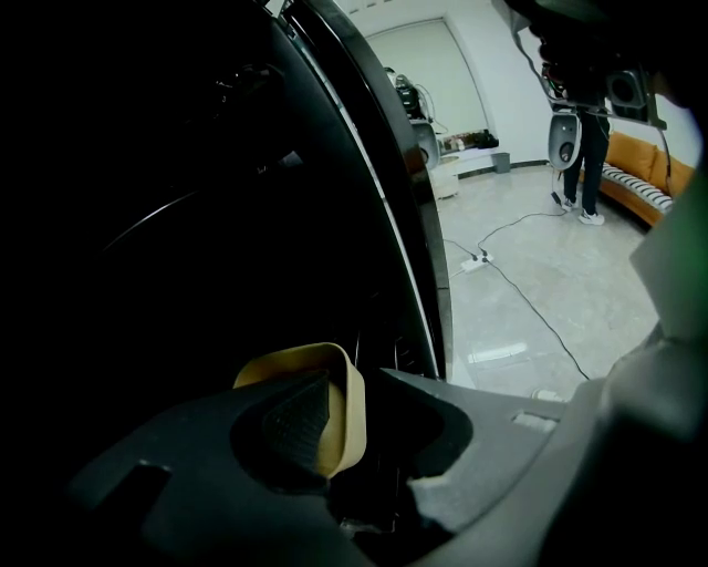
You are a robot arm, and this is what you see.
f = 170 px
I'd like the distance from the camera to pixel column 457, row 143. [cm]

Its depth is about 193.3 centimetres.

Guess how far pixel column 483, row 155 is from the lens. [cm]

Roughly 180.7 centimetres from the viewpoint.

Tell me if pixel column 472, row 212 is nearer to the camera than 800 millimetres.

no

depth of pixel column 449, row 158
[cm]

Looks like 165.5 centimetres.

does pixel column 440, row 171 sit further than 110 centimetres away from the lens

yes

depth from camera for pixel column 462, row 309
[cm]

Pixel column 462, row 309 sits about 85.1 centimetres away.

